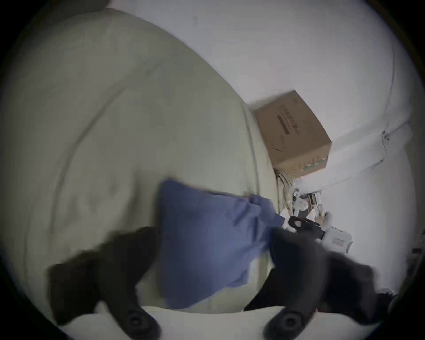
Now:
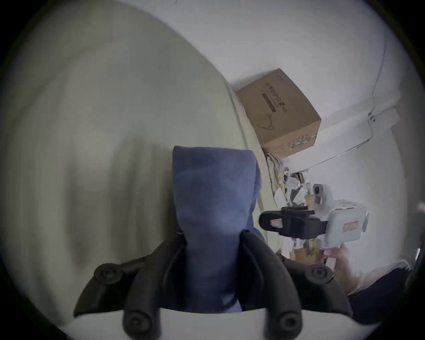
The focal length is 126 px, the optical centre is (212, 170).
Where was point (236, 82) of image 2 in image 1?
[253, 103]
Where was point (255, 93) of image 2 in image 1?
[271, 114]
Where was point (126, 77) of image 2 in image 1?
[166, 120]
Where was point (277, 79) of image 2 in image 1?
[292, 101]
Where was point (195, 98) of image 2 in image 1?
[216, 130]
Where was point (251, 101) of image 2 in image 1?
[267, 123]
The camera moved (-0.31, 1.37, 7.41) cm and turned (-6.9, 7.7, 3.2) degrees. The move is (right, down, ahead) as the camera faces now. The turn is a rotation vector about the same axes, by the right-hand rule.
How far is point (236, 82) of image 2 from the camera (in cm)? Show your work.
Same point in image 1: (253, 103)
Lens distortion: too large to triangulate
Estimated depth ≈ 88.7 cm
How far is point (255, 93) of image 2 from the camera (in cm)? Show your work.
Same point in image 1: (271, 114)
Lens distortion: too large to triangulate
Estimated depth ≈ 89.3 cm
